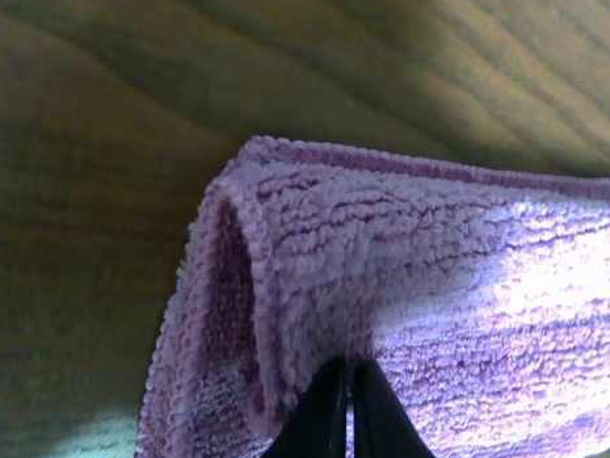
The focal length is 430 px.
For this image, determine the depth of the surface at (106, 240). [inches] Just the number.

3.1

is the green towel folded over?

it's folded, but it's purple-pink, not green

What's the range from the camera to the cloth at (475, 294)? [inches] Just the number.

4.4

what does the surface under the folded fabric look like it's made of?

wood, or something wood-grained

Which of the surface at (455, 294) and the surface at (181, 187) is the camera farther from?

surface at (455, 294)

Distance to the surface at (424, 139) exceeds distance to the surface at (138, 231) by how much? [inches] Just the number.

1.0

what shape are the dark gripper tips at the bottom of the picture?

they look like two dark pointed wedges side by side, with a thin gap between them.

